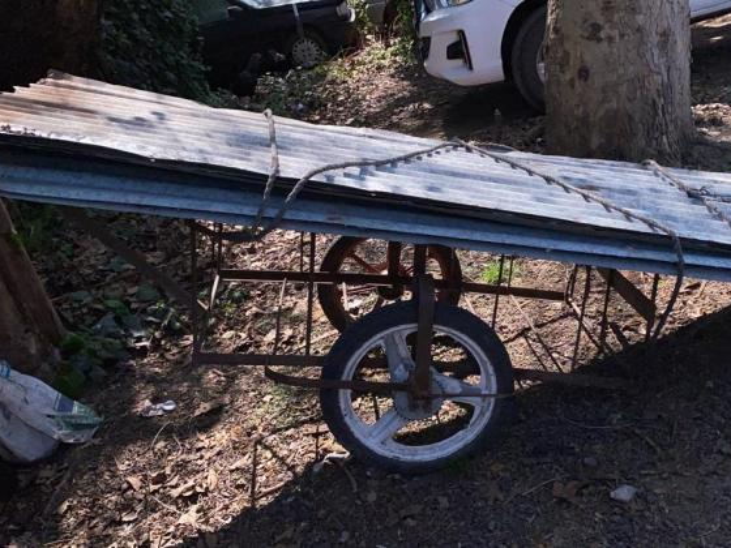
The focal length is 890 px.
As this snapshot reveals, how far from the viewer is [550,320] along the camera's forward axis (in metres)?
4.53

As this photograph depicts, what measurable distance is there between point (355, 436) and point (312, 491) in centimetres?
33

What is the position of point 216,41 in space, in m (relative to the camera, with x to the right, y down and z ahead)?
(-1.78, -2.79, 10.80)

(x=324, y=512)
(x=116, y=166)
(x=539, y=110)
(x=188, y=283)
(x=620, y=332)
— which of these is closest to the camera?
(x=116, y=166)

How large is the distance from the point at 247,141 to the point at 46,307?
1906mm

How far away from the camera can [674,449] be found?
343cm

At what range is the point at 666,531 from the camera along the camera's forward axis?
3087 mm

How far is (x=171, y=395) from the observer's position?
4535mm

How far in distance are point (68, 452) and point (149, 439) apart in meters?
0.36

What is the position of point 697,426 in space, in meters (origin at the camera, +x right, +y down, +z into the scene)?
(1.33, 0.61, 3.52)

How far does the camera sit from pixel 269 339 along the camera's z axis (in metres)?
4.94

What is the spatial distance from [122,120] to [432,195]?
1.18 metres

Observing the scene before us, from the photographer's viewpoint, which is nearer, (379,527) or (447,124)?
(379,527)

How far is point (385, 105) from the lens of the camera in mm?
9180

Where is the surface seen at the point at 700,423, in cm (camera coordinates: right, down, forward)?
(134, 60, 353)

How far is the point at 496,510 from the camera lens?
330 cm

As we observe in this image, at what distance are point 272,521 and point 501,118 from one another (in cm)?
488

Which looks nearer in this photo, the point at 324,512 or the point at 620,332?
the point at 324,512

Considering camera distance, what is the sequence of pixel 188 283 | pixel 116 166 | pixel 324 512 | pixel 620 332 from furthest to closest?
pixel 188 283 > pixel 620 332 > pixel 324 512 > pixel 116 166

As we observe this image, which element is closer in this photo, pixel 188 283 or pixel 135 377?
pixel 135 377

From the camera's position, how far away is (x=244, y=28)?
1087 cm

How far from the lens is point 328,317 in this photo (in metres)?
4.58

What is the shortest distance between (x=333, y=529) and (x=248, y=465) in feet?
2.09
